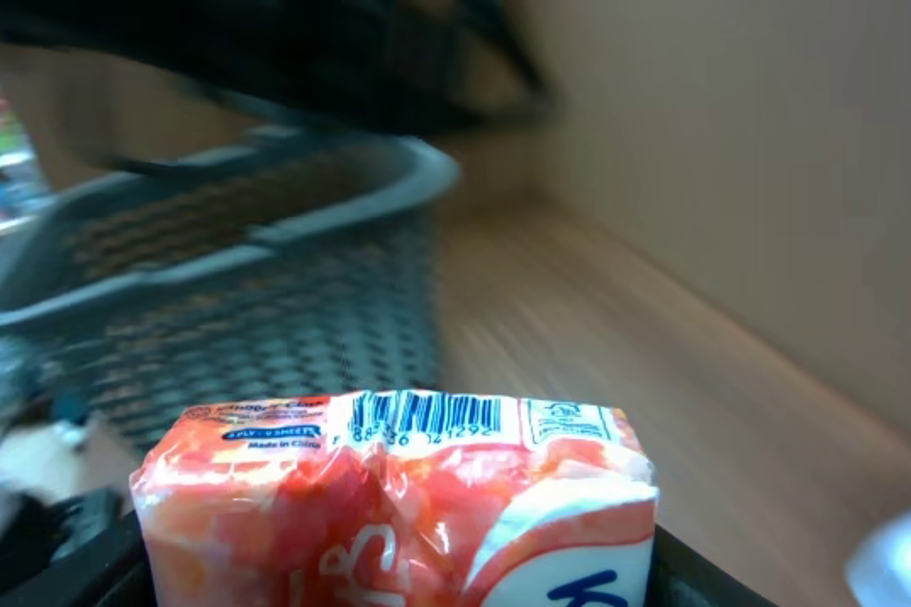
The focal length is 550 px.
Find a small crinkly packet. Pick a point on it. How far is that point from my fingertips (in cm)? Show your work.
Where the fingertips would meet: at (388, 506), depth ≈ 9.5 cm
Small crinkly packet: at (407, 499), depth ≈ 7.3 cm
Ahead = object depth - fingertip depth = 7.3 - 9.5 = -2.2 cm
Right of the fingertips ≈ 0.3 cm
Down from the fingertips ≈ -0.9 cm
Distance = √(ahead² + right² + down²) = √((-2.2)² + 0.3² + (-0.9)²) = 2.4 cm
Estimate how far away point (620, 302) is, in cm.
72.5
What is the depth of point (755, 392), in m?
0.567
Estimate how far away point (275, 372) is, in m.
0.525
